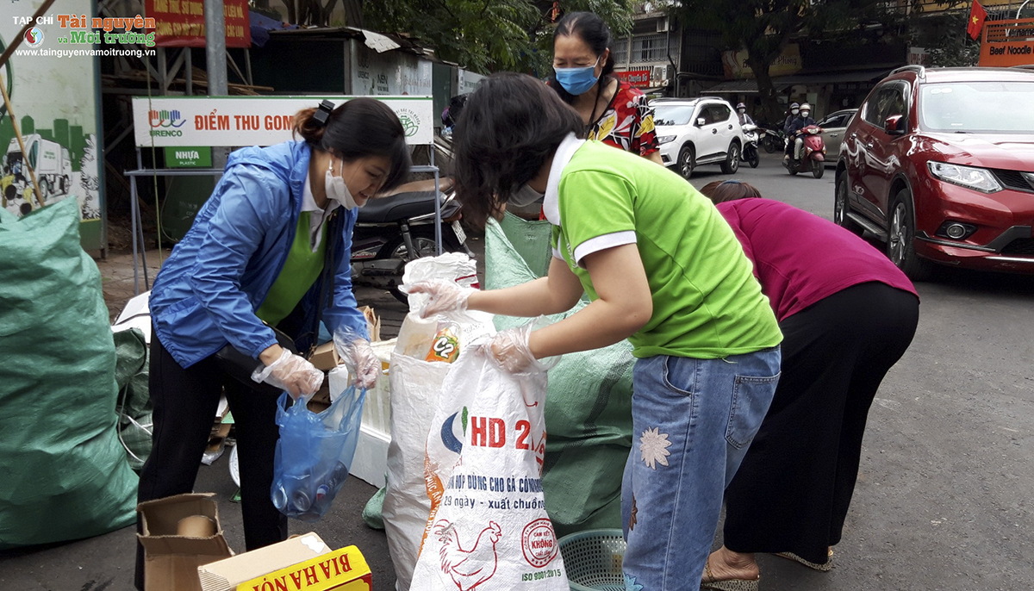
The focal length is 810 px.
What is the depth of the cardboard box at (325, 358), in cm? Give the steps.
Opposite edges: (309, 361), (336, 350)
True size ≈ 13.2 cm
Size in the image = √((336 − 309)² + (361 − 350)²) = 29 px
Distance = focal length × true size / size in the image = 810 × 13.2 / 29 = 368.7 cm
